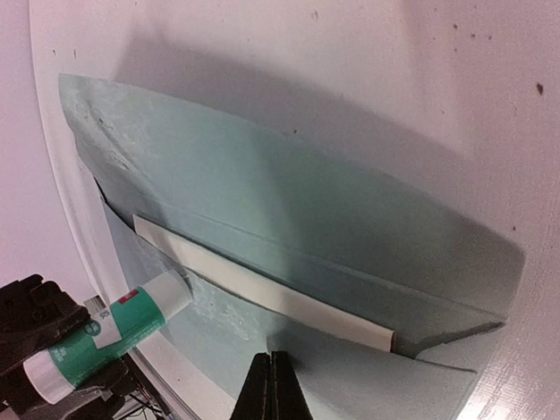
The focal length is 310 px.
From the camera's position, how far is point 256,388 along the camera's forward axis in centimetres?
7.0

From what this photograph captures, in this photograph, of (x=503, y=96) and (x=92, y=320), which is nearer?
(x=503, y=96)

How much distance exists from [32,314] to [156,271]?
0.08 m

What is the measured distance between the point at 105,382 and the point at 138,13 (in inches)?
5.30

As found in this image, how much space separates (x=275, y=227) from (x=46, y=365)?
0.10 m

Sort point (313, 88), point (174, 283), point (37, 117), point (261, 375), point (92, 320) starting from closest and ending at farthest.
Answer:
1. point (313, 88)
2. point (261, 375)
3. point (92, 320)
4. point (174, 283)
5. point (37, 117)

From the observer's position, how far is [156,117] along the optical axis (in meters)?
0.10

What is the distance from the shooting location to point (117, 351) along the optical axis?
0.10 m

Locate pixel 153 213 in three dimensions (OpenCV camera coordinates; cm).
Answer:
(-5.5, 0.1, 12.6)

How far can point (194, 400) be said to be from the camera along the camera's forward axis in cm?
24.2

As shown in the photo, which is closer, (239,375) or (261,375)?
(261,375)

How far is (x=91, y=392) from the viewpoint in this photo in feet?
0.29

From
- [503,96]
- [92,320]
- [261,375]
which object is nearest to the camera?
[503,96]

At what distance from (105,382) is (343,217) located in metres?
0.10

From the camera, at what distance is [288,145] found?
61 mm

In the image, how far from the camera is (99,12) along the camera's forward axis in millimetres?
108

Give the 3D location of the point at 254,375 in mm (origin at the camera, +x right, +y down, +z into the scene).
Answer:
(-7, 46, 76)

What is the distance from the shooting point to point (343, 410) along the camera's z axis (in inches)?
3.29

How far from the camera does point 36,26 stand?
279 mm

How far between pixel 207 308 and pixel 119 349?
0.04 meters

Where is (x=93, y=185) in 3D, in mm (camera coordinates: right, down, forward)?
(-141, -19, 203)

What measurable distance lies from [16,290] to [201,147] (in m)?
0.16
